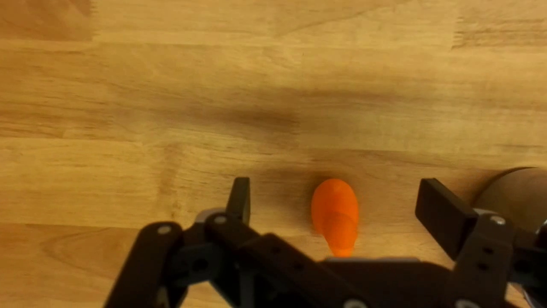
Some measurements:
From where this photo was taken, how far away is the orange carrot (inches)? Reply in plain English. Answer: From where the picture was taken, the orange carrot is about 8.9 inches away.
